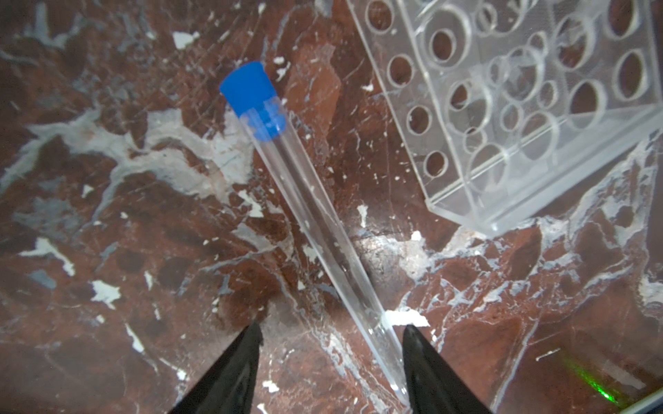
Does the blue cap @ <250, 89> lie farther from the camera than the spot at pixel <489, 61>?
no

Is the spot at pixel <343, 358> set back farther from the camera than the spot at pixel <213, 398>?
yes

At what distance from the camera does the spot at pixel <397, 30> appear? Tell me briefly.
Roughly 89mm from the viewpoint.

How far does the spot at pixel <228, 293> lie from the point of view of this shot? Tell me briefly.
Roughly 101mm.

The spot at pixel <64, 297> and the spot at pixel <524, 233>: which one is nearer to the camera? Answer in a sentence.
I'd say the spot at pixel <64, 297>.

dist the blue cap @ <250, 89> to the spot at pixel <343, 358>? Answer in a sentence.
The distance is about 121mm.

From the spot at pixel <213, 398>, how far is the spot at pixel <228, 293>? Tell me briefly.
Roughly 43mm.

